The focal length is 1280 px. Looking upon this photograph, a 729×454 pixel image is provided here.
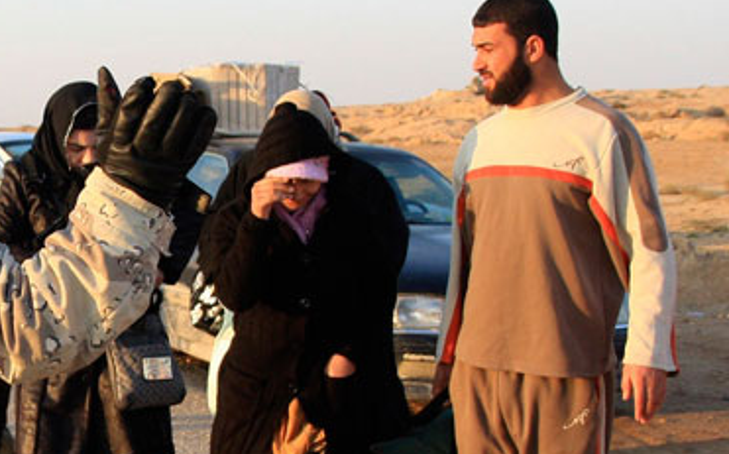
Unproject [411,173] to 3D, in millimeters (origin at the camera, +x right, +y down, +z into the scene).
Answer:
(345, -390, 9584)

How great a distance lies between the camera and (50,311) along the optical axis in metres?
2.06

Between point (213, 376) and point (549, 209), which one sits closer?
point (549, 209)

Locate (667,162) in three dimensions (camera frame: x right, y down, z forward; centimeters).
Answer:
(769, -163, 3345)

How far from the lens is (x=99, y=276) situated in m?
2.07

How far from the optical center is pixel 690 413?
8.58 metres

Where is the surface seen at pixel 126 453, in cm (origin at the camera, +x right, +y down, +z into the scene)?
(-82, 78, 435)

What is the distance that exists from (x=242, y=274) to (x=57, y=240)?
6.09 ft

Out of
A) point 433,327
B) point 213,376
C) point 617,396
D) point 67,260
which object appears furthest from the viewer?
point 617,396

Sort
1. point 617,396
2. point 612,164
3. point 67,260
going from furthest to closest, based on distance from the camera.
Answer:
point 617,396 > point 612,164 > point 67,260

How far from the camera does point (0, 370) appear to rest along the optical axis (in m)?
2.09

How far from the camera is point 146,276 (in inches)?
83.2

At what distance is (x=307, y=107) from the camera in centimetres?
402

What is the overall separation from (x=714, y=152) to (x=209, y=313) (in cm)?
2999

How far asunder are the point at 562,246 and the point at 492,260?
24 cm

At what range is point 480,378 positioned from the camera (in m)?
4.13

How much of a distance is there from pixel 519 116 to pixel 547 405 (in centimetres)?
91

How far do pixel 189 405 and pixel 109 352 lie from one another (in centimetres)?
398

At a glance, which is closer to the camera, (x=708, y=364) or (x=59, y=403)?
(x=59, y=403)

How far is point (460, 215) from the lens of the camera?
14.0 feet

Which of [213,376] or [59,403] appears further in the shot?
[213,376]

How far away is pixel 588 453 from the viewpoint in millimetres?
4016

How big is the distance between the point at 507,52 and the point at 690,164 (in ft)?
97.6
